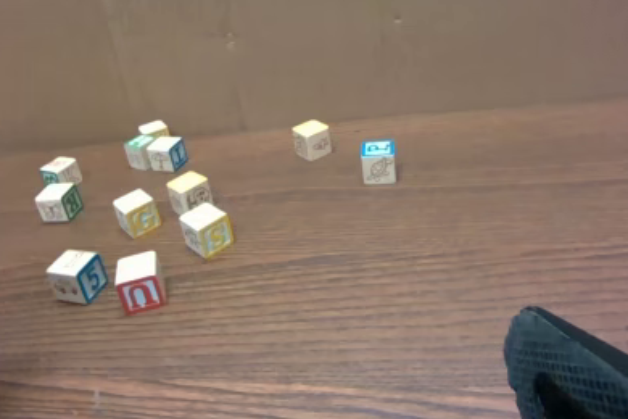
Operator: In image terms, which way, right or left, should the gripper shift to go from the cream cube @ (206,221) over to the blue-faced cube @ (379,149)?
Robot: right
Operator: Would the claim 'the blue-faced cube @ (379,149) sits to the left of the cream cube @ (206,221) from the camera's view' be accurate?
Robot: no
